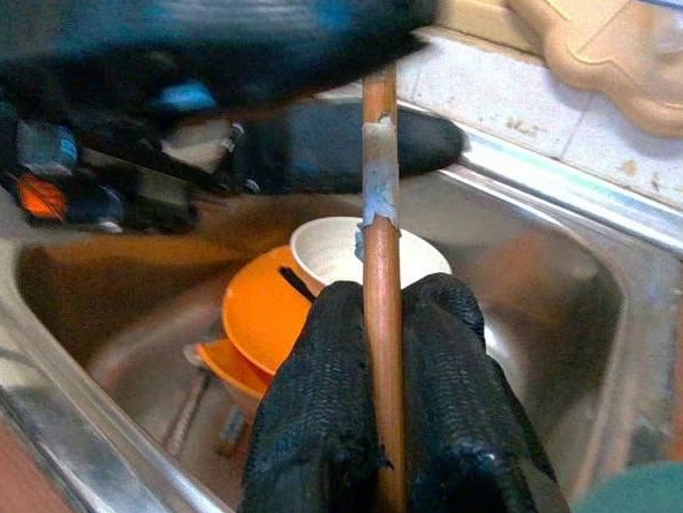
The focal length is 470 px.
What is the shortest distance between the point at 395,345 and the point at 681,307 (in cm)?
37.3

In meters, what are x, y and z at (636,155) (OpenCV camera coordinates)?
(0.283, -0.097, 0.444)

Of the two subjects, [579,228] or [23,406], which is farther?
[579,228]

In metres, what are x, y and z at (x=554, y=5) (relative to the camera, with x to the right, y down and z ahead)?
(0.201, -0.237, 0.433)

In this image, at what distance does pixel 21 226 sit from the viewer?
124mm

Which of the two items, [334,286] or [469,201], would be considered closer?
[334,286]

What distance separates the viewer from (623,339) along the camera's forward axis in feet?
0.983

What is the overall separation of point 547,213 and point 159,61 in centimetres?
42.7

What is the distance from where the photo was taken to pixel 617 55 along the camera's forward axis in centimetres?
41.1

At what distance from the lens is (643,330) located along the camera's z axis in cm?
31.1

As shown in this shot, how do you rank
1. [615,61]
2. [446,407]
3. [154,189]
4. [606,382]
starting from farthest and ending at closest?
[615,61] → [606,382] → [154,189] → [446,407]

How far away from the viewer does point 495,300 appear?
1.542ft

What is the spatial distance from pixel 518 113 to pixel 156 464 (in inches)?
18.57

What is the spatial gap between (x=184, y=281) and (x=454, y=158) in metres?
0.365

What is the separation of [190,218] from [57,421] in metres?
0.119

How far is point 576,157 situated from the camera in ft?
1.560

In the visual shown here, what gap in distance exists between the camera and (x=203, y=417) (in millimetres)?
383

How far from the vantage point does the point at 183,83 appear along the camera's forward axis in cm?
6.6

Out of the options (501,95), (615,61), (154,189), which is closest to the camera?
(154,189)

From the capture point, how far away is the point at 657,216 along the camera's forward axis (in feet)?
1.412

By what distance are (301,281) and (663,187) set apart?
1.205ft

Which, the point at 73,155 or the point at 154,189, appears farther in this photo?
the point at 154,189

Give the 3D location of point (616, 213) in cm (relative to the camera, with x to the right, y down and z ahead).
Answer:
(25.8, -4.0, 43.3)
